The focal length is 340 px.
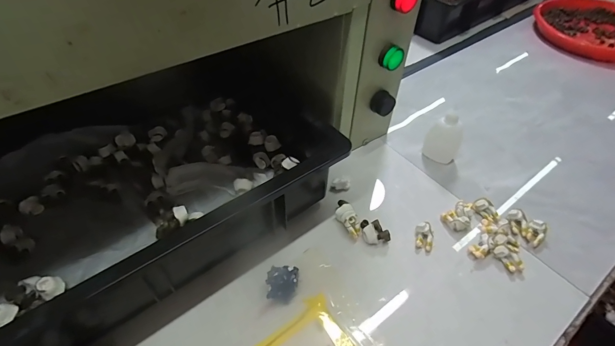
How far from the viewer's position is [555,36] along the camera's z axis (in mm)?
715

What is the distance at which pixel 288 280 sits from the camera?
0.340 metres

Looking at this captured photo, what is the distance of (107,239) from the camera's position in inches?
14.95

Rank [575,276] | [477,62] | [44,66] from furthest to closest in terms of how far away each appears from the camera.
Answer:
[477,62]
[575,276]
[44,66]

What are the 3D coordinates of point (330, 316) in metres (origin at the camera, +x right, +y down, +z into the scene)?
(0.023, 0.144, 0.336)

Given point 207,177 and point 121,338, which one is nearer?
point 121,338

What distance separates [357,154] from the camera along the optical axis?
1.579ft

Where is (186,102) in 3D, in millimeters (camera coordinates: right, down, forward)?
(-178, -104, 495)

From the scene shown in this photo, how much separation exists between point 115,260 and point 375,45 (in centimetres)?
37.3

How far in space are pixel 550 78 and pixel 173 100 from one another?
68.1 centimetres

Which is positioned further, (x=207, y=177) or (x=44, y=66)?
(x=207, y=177)

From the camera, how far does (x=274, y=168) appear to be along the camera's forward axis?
436 millimetres

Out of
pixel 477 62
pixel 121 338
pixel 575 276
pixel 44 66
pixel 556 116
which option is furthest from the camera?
pixel 477 62

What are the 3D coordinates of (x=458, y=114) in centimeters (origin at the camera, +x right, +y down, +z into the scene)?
(25.1, -9.8, 56.4)

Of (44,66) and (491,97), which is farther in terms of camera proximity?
(491,97)

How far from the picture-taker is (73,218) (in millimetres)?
394

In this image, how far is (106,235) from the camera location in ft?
1.255

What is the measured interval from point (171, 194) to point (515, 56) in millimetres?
701

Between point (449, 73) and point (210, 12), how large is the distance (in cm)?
48.3

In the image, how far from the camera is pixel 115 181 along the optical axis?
423mm

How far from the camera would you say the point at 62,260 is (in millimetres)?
359

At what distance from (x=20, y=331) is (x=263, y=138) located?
0.310m

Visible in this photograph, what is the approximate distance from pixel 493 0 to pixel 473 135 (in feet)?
1.397
